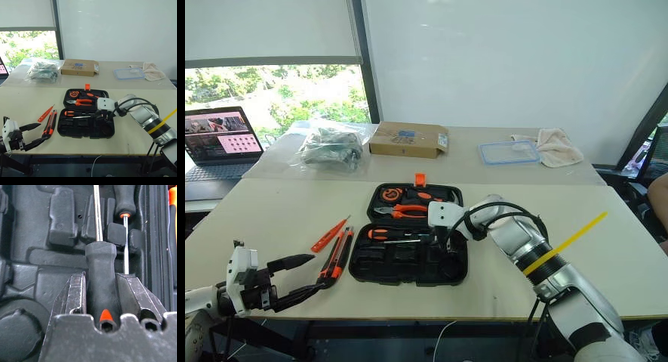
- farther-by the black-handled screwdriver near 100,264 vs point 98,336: 1.9 in
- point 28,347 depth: 3.9 in
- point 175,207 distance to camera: 5.7 in
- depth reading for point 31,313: 4.1 in
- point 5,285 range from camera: 4.0 in
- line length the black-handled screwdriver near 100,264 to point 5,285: 2.7 in
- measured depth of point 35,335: 4.0 in
